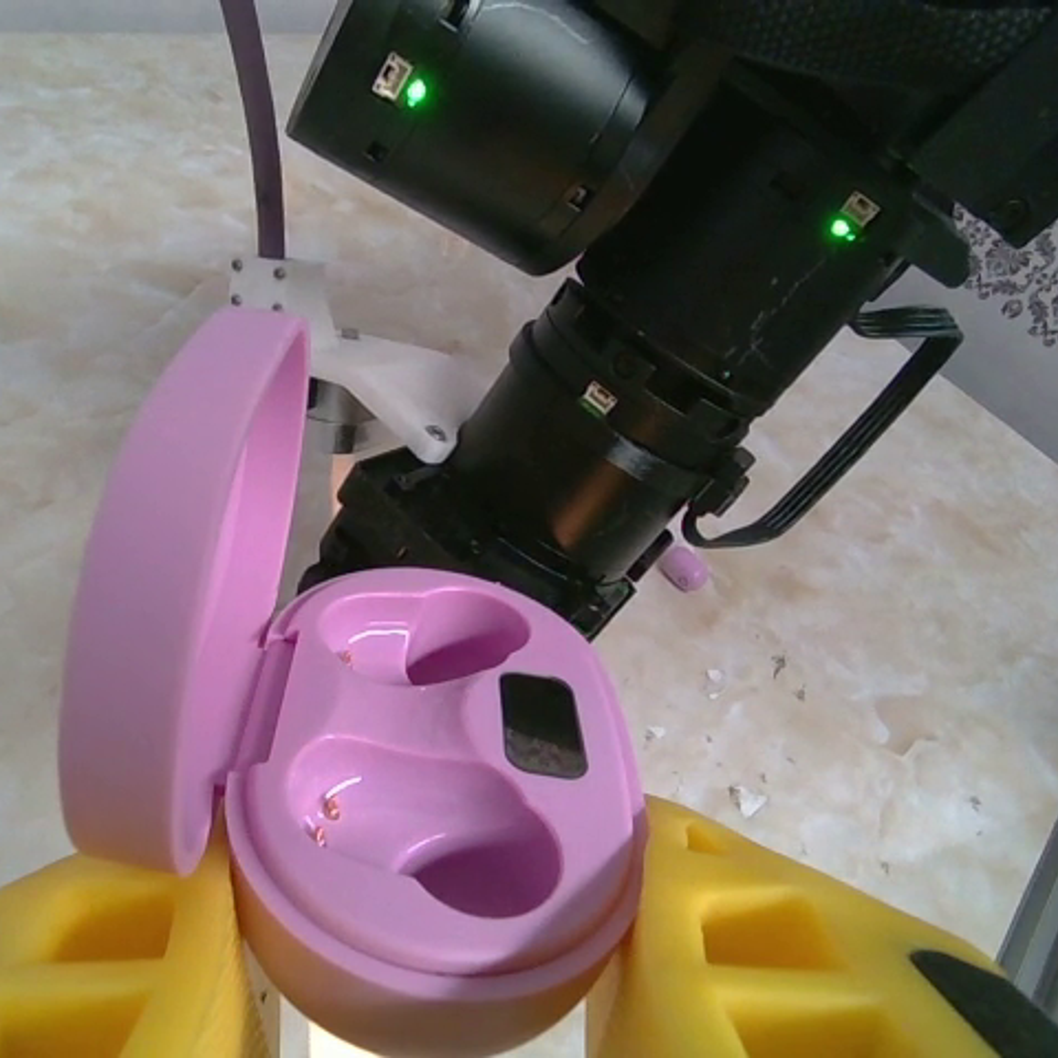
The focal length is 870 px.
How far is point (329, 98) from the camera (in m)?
0.149
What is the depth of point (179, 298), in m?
0.422
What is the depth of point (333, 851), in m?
0.072
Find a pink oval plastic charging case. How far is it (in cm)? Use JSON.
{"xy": [411, 748], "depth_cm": 8.4}
